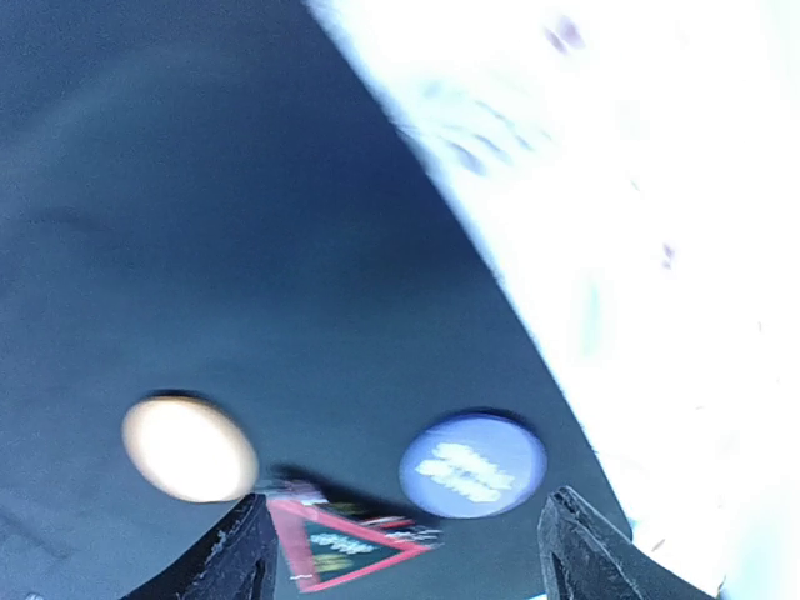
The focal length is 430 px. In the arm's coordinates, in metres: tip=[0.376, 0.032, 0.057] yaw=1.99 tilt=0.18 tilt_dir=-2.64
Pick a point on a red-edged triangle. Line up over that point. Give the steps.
Red-edged triangle: pixel (331, 550)
Spot straight below the gripper: (408, 420)
Offset right in the image ~ -0.031 m
Offset up in the image ~ -0.057 m
Image right, in the arm's axes = (cos(yaw), sin(yaw)) = (cos(1.99), sin(1.99)) = (-0.407, 0.913)
Image up, in the arm's axes = (-sin(yaw), cos(yaw)) = (-0.913, -0.407)
Move = offset right * image right + offset up * image up = -0.031 * (-0.407, 0.913) + (-0.057) * (-0.913, -0.407) = (0.065, -0.005) m
Goal = tip + move = (0.376, 0.032) + (0.065, -0.005) = (0.441, 0.027) m
Length of the move = sqrt(0.065**2 + (-0.005)**2) = 0.065 m
Lined up before the move (within 0.02 m)? 0.065 >= 0.02, so no
